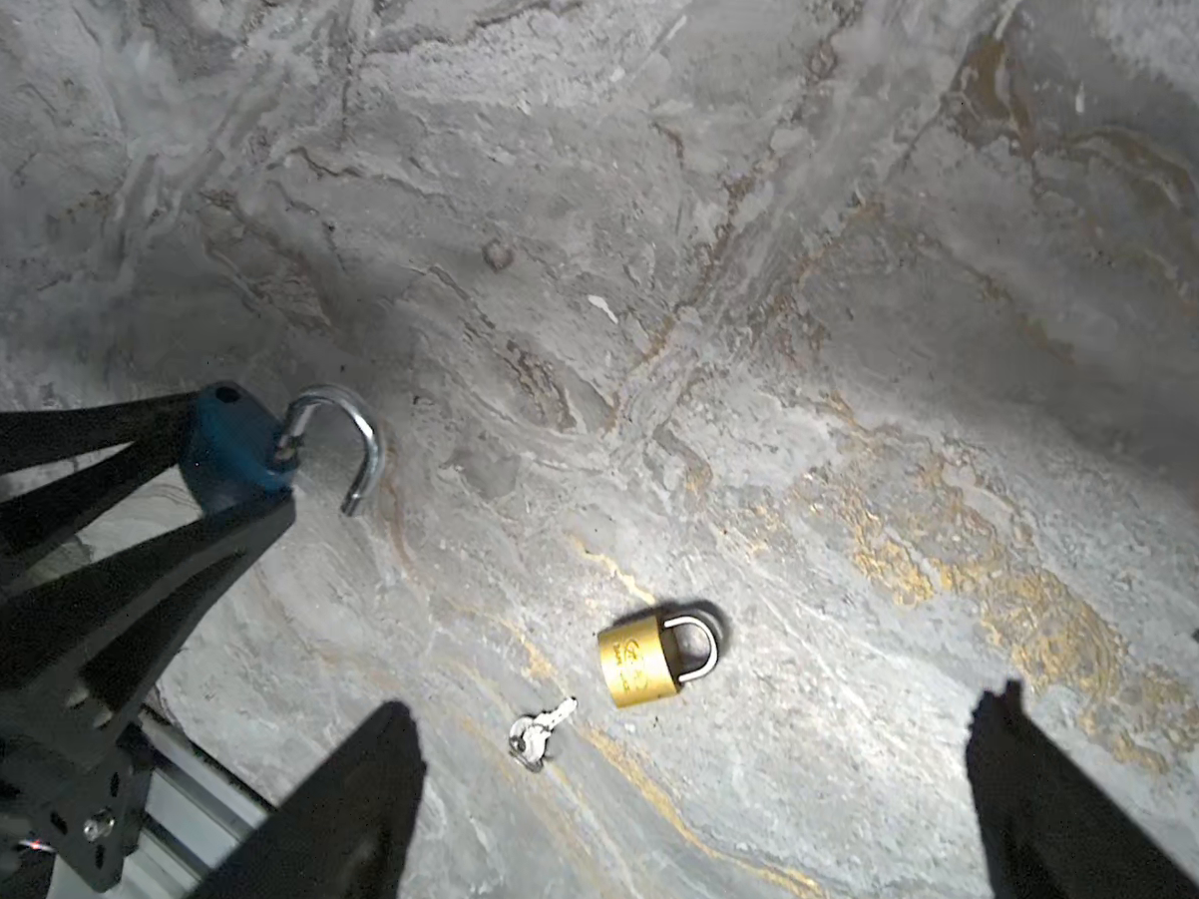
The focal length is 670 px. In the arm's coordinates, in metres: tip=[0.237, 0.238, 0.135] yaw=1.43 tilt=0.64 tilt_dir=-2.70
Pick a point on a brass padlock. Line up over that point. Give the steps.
Brass padlock: pixel (641, 660)
Where the gripper would land: (840, 552)
Offset right in the picture ≈ -0.064 m
Offset up in the picture ≈ -0.035 m
Picture right, in the arm's axes = (cos(yaw), sin(yaw)) = (cos(1.43), sin(1.43)) = (0.140, 0.990)
Picture up, in the arm's axes = (-sin(yaw), cos(yaw)) = (-0.990, 0.140)
Move = offset right × picture right + offset up × picture up = -0.064 × (0.140, 0.990) + (-0.035) × (-0.990, 0.140) = (0.026, -0.068) m
New position = tip + move = (0.237, 0.238) + (0.026, -0.068) = (0.263, 0.170) m
Length of the move = √(0.026² + (-0.068)²) = 0.073 m
Lined up before the move (within 0.02 m)? 0.073 ≥ 0.02, so no
